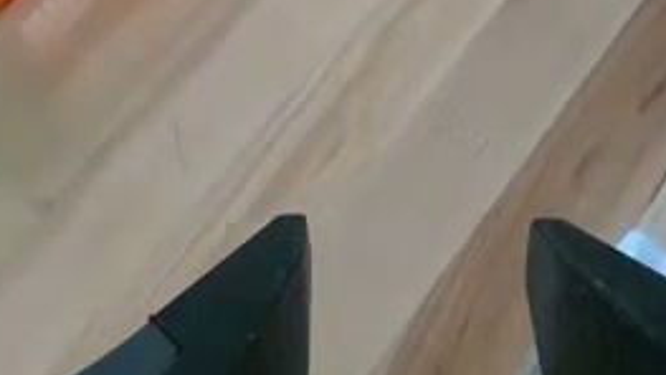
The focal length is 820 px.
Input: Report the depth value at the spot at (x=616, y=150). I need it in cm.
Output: 29.1 cm.
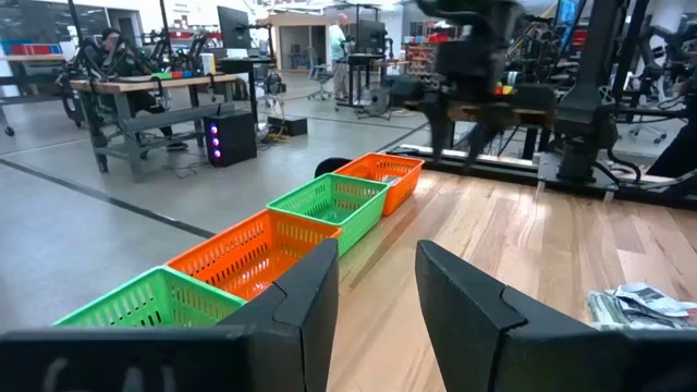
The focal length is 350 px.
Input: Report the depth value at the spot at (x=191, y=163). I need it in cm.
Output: 350.8 cm.
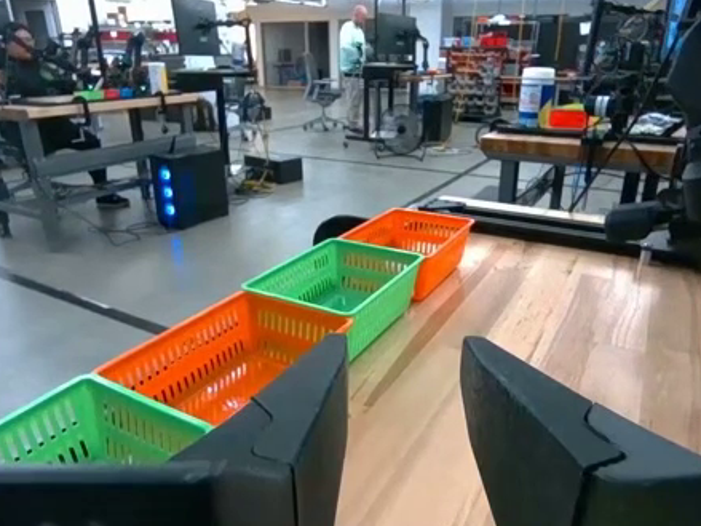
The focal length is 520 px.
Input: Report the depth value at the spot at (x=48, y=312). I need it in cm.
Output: 235.8 cm.
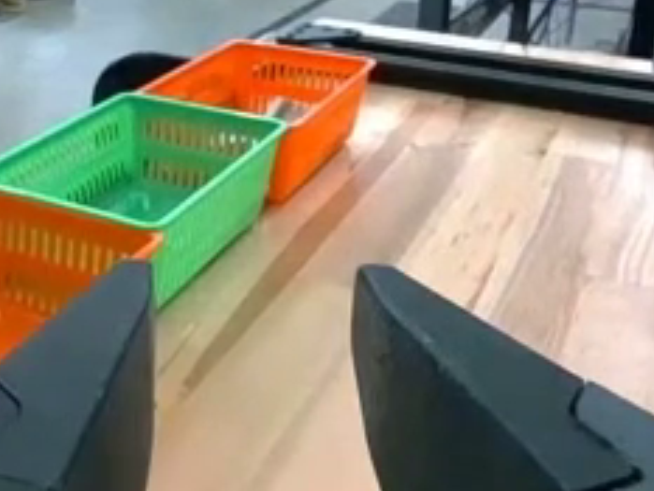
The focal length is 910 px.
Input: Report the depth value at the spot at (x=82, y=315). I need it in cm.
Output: 8.7 cm.
